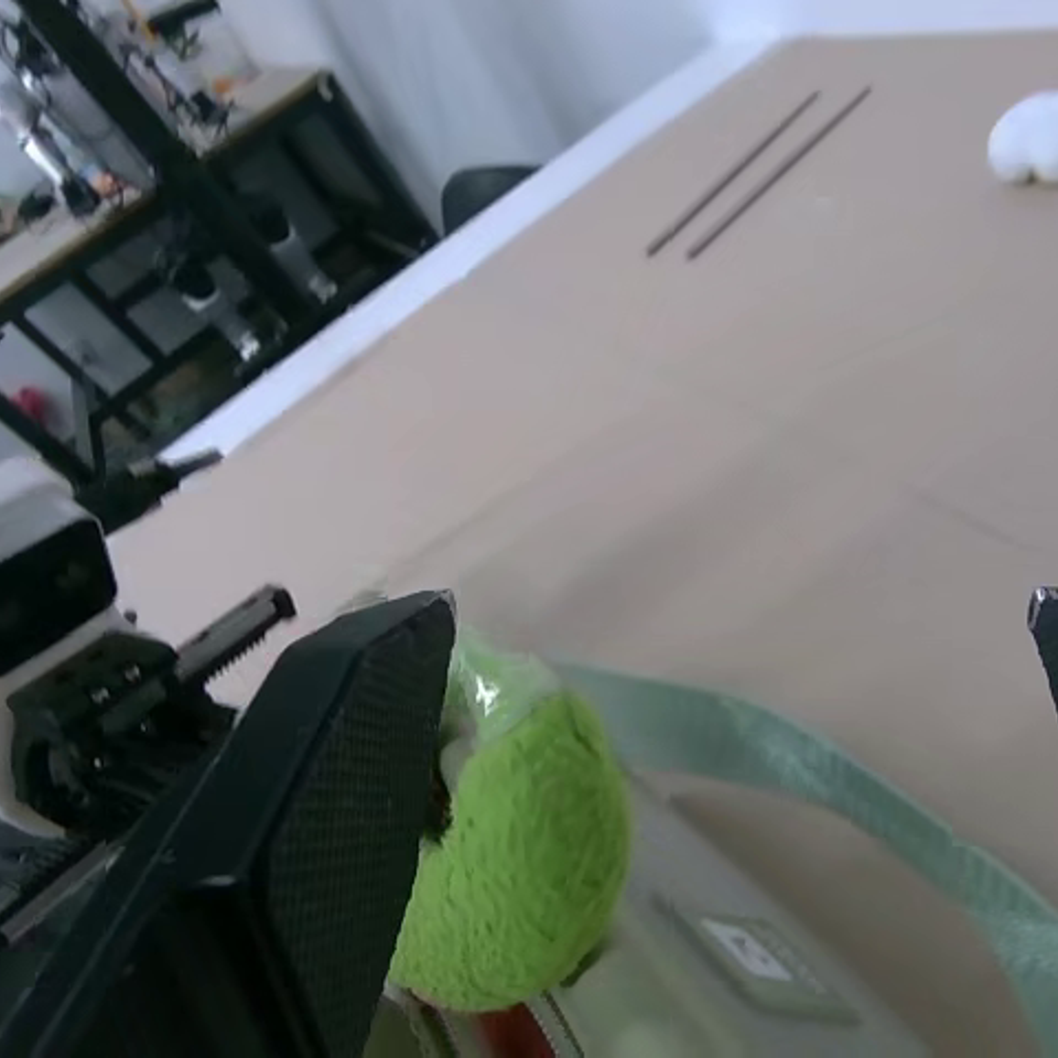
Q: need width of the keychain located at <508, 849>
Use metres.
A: 0.024 meters
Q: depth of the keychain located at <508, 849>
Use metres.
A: 0.104 meters
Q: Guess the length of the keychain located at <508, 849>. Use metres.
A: 0.043 meters
